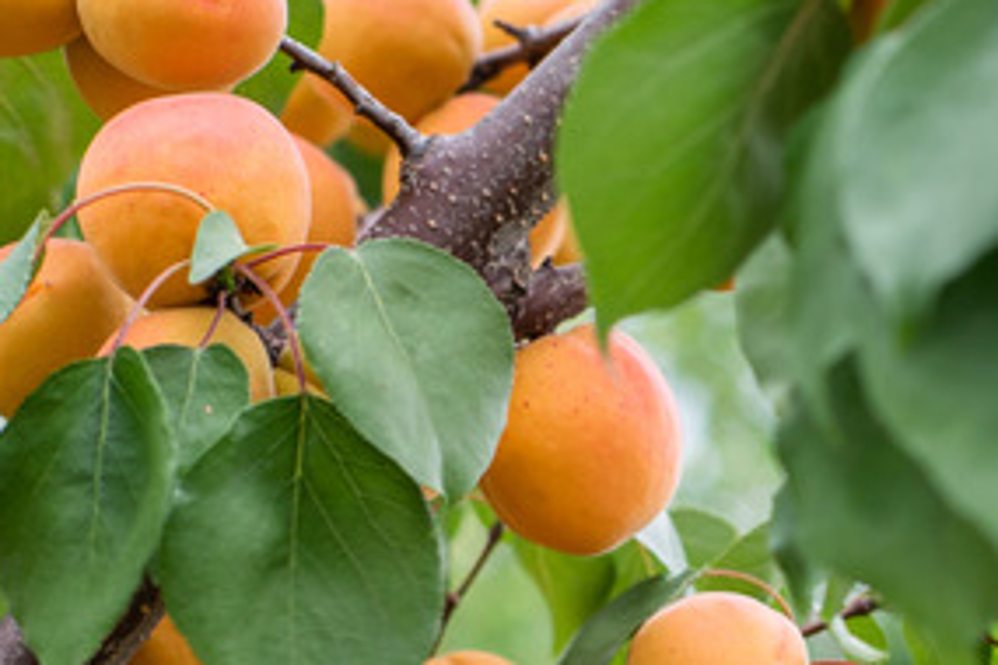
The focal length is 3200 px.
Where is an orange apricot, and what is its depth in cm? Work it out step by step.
Pixel: (583, 446)
Endpoints: (562, 551), (614, 337)
Size in pixels = sqrt((614 - 562)^2 + (551 - 337)^2) = 220 px
Physical size: about 4.6 cm
Depth = focal length * physical size / size in pixels = 3200 * 4.6 / 220 = 66.9 cm
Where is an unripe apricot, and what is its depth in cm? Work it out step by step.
Pixel: (197, 166)
Endpoints: (82, 232), (295, 141)
Size in pixels = sqrt((295 - 82)^2 + (232 - 141)^2) = 232 px
Physical size: about 4.7 cm
Depth = focal length * physical size / size in pixels = 3200 * 4.7 / 232 = 64.8 cm
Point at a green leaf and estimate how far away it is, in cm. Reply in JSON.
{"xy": [302, 575], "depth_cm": 60.9}
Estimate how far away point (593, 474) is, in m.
0.671
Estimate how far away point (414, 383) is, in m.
0.609
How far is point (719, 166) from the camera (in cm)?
53.1
